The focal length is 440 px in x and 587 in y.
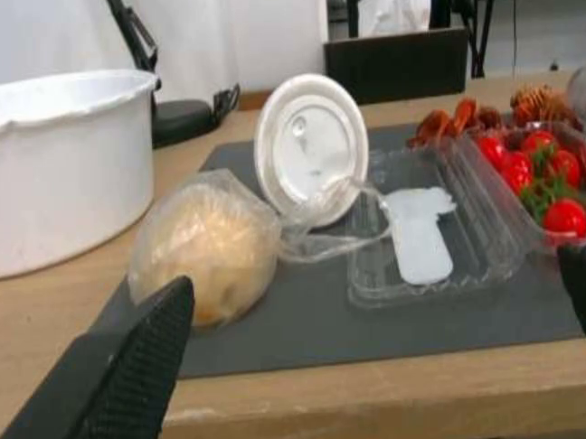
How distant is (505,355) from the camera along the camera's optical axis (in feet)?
0.70

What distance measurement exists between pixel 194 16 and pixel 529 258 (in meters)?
0.69

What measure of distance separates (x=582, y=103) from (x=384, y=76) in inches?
13.05

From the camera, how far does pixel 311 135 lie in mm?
340

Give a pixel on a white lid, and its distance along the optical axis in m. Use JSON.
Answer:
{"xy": [311, 144], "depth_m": 0.340}

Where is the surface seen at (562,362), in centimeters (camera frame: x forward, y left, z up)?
(20.1, -13.2, -5.3)

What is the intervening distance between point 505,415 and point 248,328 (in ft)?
0.47

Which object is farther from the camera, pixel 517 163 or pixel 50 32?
pixel 50 32

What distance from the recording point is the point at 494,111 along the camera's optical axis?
0.47m

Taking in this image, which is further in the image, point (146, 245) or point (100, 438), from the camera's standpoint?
point (146, 245)

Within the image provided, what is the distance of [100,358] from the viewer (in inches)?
3.35

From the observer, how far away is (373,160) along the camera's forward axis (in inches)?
16.80

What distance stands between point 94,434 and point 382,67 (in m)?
0.68

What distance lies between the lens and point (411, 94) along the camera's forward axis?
0.71m

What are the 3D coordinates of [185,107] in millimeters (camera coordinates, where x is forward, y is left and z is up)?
(707, 165, 130)

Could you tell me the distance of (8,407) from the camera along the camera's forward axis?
244 millimetres

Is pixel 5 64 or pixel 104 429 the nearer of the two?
pixel 104 429

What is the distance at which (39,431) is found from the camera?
0.07 meters
